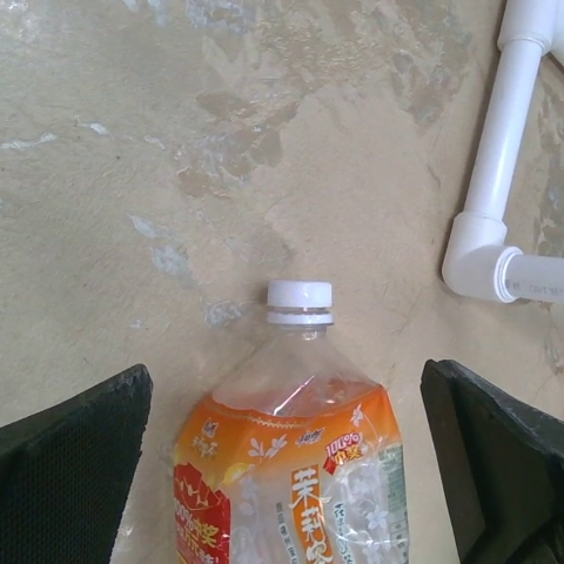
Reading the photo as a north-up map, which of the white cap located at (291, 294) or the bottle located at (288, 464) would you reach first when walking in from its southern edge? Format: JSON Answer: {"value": "the bottle"}
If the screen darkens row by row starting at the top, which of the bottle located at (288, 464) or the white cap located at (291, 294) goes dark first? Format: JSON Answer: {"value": "the white cap"}
